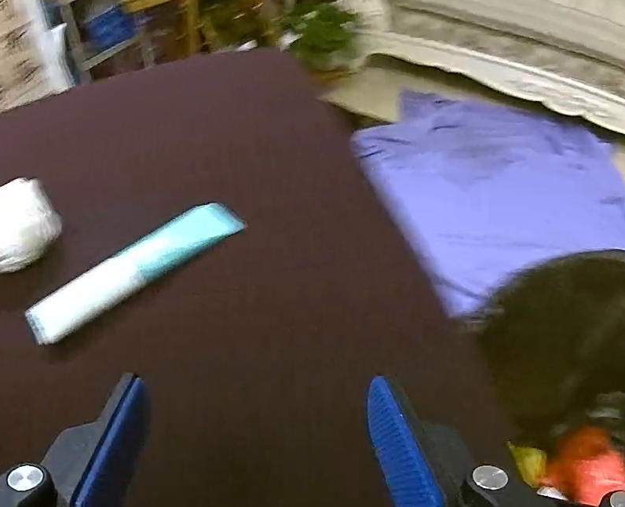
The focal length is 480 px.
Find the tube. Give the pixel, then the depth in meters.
(133,272), 0.19 m
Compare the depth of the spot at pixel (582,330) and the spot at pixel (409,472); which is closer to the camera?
spot at pixel (409,472)
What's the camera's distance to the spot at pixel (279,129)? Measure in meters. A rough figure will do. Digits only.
0.28
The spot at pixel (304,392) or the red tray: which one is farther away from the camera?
no red tray visible
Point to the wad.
(9,225)
